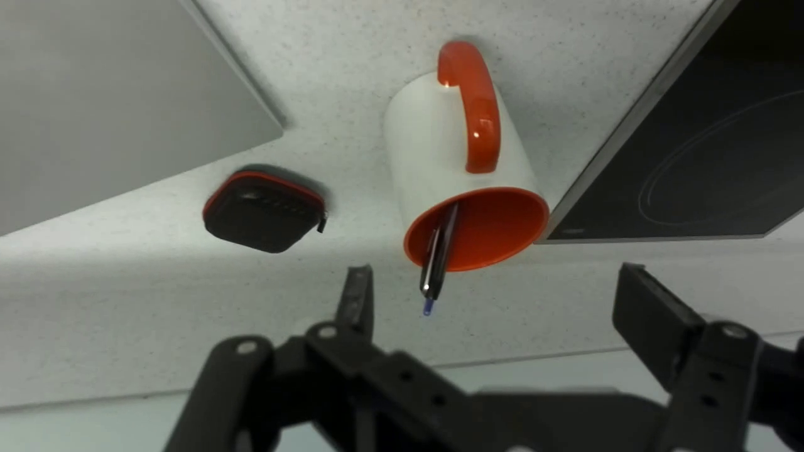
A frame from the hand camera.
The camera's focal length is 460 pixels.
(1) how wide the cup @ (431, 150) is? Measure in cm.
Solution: Roughly 7.5 centimeters
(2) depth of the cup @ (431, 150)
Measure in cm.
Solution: Roughly 24.6 centimeters
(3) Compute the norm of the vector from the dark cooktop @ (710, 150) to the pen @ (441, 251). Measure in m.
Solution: Roughly 0.270 meters
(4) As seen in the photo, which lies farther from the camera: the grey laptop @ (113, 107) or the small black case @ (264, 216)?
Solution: The small black case
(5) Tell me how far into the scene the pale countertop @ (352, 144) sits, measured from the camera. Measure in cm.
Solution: Roughly 32.2 centimeters
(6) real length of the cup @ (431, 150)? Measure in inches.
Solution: Roughly 4.9 inches
